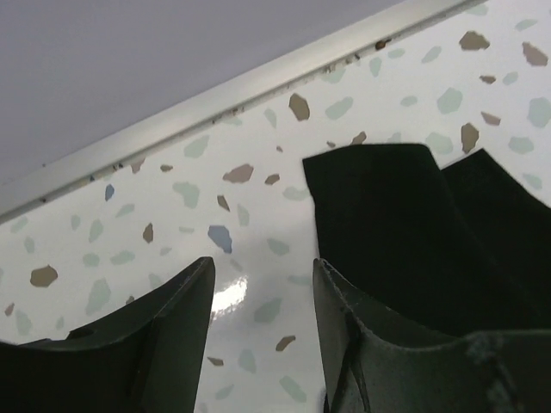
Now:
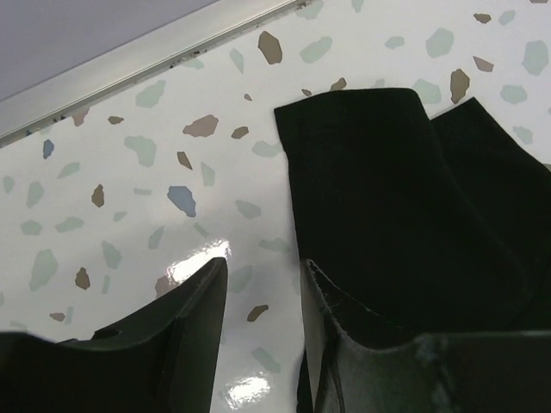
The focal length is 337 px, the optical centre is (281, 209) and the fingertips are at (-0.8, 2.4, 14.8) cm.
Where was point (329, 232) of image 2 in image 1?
[352, 269]
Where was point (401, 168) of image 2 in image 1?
[417, 212]
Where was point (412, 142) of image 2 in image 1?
[426, 189]
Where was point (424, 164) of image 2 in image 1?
[437, 209]
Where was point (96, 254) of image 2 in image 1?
[144, 284]
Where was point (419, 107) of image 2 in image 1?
[430, 159]
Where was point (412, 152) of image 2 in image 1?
[426, 198]
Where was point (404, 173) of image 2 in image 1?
[419, 216]
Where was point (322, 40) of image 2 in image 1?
[344, 100]
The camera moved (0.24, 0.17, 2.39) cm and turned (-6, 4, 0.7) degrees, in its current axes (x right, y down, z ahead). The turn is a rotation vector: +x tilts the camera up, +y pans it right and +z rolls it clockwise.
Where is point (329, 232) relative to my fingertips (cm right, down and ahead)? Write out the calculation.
In image 1: (352, 269)
Lens distortion: small
Corrected for the turn = (352, 269) rotated by (6, -4, -0.7) degrees = (327, 232)
Disparity in x = 327 − 329 = -2 px, too small to triangulate
Depth by eye ≈ 19.4 cm
Right of the camera = (x − centre x) × depth ÷ focal length = (329 − 281) × 19.4 ÷ 337 = 2.8 cm
Down from the camera = (y − centre y) × depth ÷ focal length = (232 − 209) × 19.4 ÷ 337 = 1.3 cm
Offset = (right, down, depth) − fingertips = (2.8, 1.3, 19.4) − (-0.8, 2.4, 14.8) = (3.6, -1.1, 4.6) cm
If I closed now, would that point be between the fingertips? no
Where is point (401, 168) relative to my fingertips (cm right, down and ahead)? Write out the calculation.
In image 1: (417, 212)
Lens distortion: small
Corrected for the turn = (417, 212) rotated by (6, -4, -0.7) degrees = (391, 175)
Disparity in x = 391 − 401 = -10 px
Pixels from centre = 391 − 281 = 110 px
Depth = (focal length × move right − pixels from centre × move ahead) ÷ disparity = (337 × 0.24 − 110 × 2.39) ÷ (-10) = (80.88 − 262.9) ÷ (-10) = -182.02 ÷ (-10) = 18.2 cm
Right of the camera = (x − centre x) × depth ÷ focal length = (401 − 281) × 18.2 ÷ 337 = 6.5 cm
Down from the camera = (y − centre y) × depth ÷ focal length = (168 − 209) × 18.2 ÷ 337 = -2.2 cm
Offset = (right, down, depth) − fingertips = (6.5, -2.2, 18.2) − (-0.8, 2.4, 14.8) = (7.3, -4.6, 3.4) cm
If I closed now, would that point be between the fingertips? no
